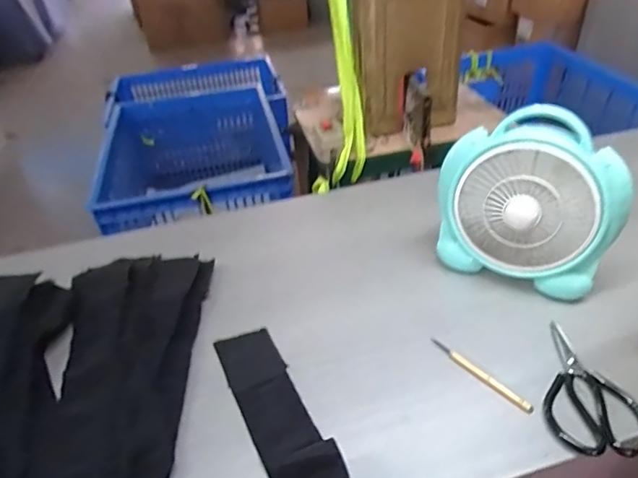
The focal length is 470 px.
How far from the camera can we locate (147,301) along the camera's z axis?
69.3 centimetres

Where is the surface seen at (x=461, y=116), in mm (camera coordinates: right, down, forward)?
(349, -300, 1151)

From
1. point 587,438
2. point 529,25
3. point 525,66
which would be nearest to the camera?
point 587,438

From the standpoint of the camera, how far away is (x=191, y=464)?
539mm

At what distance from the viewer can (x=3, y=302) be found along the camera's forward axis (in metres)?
0.68

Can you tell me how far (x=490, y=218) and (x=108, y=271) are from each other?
0.58 m

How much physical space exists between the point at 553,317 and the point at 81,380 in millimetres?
626

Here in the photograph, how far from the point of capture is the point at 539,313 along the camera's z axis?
25.76 inches

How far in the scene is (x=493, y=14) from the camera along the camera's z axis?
2.42 metres

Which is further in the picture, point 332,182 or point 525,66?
point 525,66

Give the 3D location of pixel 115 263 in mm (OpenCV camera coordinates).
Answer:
(-328, 40, 776)

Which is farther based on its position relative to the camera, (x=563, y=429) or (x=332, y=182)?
(x=332, y=182)

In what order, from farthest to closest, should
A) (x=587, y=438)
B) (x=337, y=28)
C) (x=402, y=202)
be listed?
(x=337, y=28)
(x=402, y=202)
(x=587, y=438)

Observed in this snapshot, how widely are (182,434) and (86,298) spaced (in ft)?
0.88

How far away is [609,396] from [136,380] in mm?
552

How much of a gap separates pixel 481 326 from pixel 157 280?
0.48m

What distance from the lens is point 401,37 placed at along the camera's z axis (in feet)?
3.14

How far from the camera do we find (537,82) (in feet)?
6.35

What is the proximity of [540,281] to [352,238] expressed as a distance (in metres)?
0.29

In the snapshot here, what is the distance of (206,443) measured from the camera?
1.823 feet

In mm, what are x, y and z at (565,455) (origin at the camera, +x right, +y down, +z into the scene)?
(265, 233, 502)

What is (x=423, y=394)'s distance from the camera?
57.9cm

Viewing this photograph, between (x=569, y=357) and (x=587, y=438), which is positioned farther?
(x=569, y=357)
